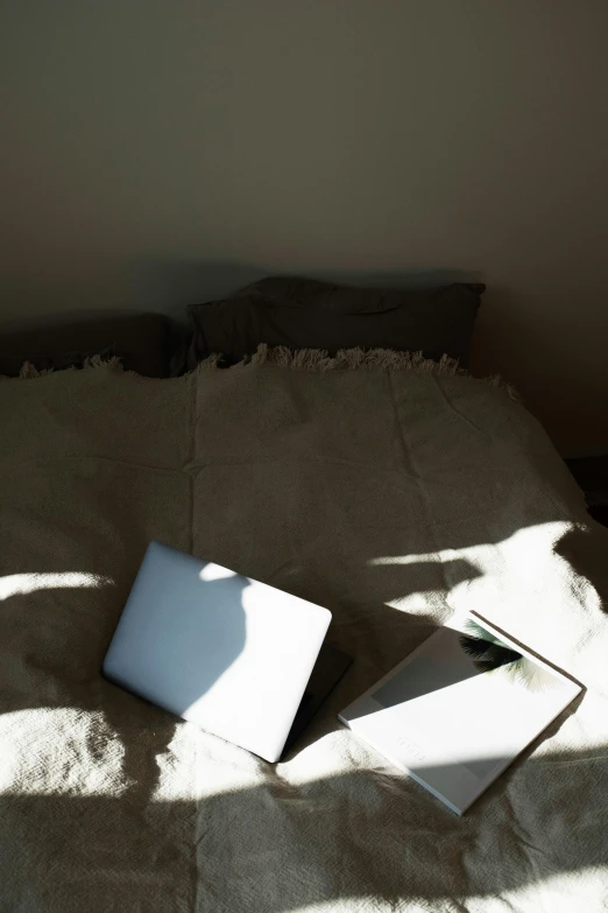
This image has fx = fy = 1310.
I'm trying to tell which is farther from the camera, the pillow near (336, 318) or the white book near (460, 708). the pillow
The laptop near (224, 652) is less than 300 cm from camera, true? yes
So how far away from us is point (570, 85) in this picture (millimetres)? about 2513 mm
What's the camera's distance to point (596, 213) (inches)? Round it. about 106 in
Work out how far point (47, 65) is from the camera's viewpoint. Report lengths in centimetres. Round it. about 235 cm
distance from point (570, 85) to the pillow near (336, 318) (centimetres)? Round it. about 63 cm
